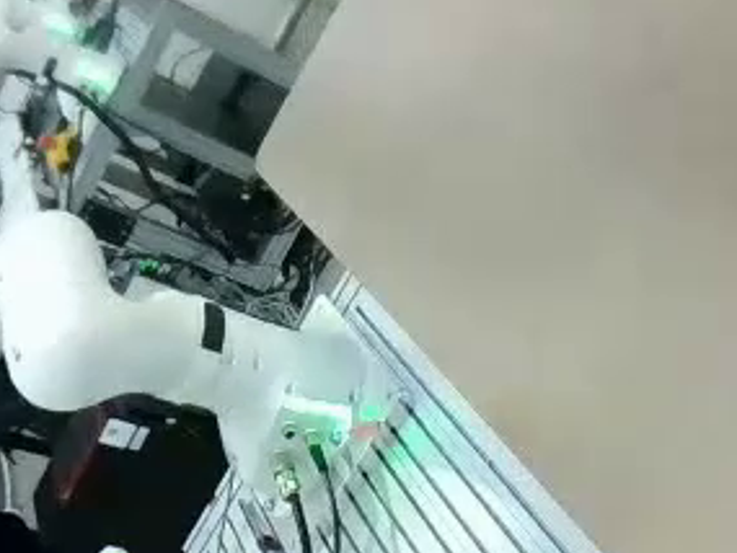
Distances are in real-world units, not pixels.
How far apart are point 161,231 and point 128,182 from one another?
16.5cm

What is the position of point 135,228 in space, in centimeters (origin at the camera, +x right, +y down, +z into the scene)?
(-62.2, -13.5, 248.0)

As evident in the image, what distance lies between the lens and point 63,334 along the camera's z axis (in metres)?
0.799

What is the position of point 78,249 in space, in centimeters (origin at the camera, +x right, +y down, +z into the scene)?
(-27.7, -2.9, 87.7)

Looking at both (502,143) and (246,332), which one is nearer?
(502,143)

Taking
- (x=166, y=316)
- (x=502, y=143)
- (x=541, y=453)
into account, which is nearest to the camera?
(x=541, y=453)

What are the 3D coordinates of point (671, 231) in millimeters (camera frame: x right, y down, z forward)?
(193, -31, 581)

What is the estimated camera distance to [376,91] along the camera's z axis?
93.0 cm

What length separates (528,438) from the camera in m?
0.623

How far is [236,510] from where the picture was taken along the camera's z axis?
1.141 m

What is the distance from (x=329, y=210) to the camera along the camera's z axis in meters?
0.930

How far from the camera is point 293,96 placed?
1.078 metres

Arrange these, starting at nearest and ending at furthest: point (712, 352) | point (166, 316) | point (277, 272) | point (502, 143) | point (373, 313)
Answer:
point (712, 352) < point (502, 143) < point (166, 316) < point (373, 313) < point (277, 272)

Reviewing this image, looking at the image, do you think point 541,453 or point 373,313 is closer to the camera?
point 541,453

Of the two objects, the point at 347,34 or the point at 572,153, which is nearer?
the point at 572,153

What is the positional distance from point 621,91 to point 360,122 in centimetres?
33.9

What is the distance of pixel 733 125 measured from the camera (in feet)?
1.853

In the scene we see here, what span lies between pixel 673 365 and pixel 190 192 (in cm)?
227.4

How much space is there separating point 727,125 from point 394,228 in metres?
0.338

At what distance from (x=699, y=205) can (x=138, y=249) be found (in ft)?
6.841

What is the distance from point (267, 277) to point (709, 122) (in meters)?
2.133

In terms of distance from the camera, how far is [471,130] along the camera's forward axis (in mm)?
782

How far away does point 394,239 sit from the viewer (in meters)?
0.828
